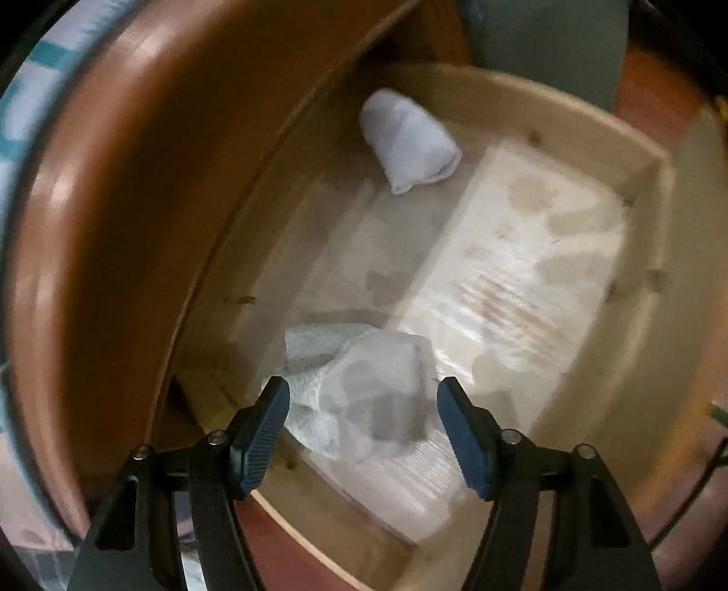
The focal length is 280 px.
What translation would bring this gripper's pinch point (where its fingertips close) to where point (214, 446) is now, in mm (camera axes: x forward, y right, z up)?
(-57, -47, -9)

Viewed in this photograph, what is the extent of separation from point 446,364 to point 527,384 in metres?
0.067

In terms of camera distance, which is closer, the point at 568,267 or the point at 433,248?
the point at 568,267

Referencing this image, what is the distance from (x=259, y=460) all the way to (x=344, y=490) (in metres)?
0.187

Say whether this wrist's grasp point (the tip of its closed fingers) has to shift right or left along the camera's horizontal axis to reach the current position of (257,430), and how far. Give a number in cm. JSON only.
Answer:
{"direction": "left", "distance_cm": 3.5}

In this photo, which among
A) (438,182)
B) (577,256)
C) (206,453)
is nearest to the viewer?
(206,453)

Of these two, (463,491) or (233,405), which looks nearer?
(463,491)

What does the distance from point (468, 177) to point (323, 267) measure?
160 mm

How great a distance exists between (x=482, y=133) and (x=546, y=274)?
0.138 meters

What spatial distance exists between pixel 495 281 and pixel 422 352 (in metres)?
0.080

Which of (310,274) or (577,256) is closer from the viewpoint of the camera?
(577,256)

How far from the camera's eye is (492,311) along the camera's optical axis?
19.8 centimetres

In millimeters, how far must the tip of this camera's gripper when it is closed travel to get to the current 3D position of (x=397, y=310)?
111

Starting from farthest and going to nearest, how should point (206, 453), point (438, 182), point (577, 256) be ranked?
point (438, 182), point (577, 256), point (206, 453)

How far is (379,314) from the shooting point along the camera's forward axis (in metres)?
0.238

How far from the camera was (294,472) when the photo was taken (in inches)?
8.61

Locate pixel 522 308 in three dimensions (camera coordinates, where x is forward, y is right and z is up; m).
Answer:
(0.188, 0.121, 0.001)

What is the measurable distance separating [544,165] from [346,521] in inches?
13.72

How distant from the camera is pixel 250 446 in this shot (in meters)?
0.076

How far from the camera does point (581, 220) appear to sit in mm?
167

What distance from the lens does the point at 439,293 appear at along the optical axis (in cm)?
22.1

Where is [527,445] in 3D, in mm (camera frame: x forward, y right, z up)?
(72, 53, -44)

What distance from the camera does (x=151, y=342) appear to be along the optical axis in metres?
0.117

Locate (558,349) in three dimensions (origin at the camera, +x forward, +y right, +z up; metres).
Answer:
(0.170, 0.146, -0.030)

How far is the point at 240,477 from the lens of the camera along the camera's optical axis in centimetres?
6.7

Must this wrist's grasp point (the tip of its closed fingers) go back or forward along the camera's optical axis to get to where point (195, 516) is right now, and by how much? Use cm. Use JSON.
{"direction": "back", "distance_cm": 8.6}

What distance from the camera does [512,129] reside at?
176 millimetres
